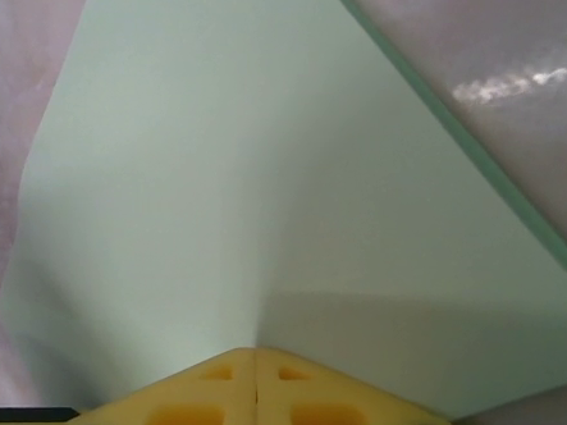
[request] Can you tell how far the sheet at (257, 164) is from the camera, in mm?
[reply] Estimated at 80mm.
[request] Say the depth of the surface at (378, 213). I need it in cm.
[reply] The depth is 6.8cm.
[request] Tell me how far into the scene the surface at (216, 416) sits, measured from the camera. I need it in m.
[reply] About 0.071m.
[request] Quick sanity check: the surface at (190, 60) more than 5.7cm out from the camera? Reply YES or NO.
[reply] YES.
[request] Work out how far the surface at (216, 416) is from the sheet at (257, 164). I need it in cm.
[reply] Just about 3.7cm.
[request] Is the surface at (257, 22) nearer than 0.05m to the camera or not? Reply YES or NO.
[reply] NO.
